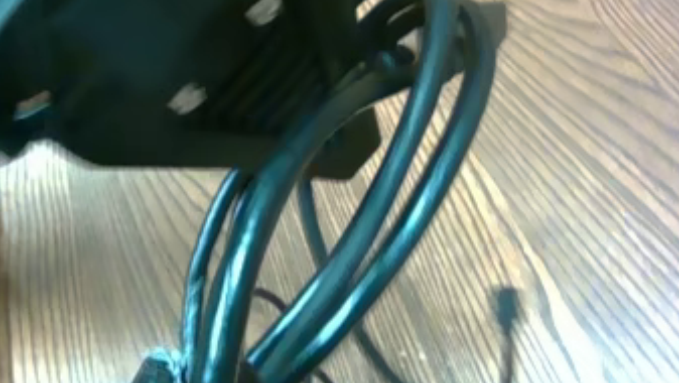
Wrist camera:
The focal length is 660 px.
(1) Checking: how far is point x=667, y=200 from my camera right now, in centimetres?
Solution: roughly 41.8 cm
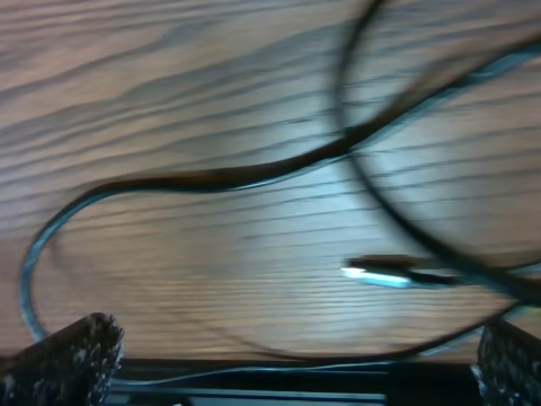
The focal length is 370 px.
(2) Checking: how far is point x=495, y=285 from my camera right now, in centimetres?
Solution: roughly 16.6 cm
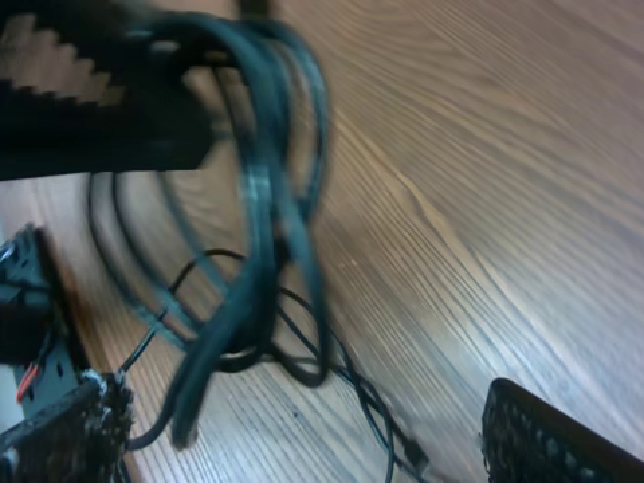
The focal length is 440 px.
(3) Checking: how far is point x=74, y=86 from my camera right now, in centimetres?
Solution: roughly 10.0 cm
